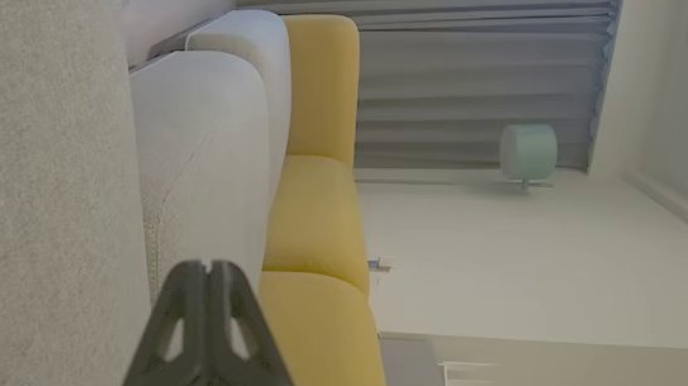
Which is further off, the spot at pixel [184, 165] or the spot at pixel [316, 187]? Answer: I think the spot at pixel [316, 187].
Which is further off, the spot at pixel [380, 58] or the spot at pixel [397, 317]? Answer: I think the spot at pixel [380, 58].
Which is further off, the spot at pixel [10, 57] or the spot at pixel [624, 241]? Answer: I think the spot at pixel [624, 241].
Please tell me the depth of the spot at pixel [237, 174] as seen from the camera. Answer: Roughly 101 centimeters from the viewpoint.
Measure the straight-line distance from the spot at pixel [624, 241] to the spot at pixel [184, 165]. Answer: About 265 centimeters.
How far are the spot at pixel [397, 317] and the spot at pixel [10, 57] from each other? Answer: About 206 centimeters.
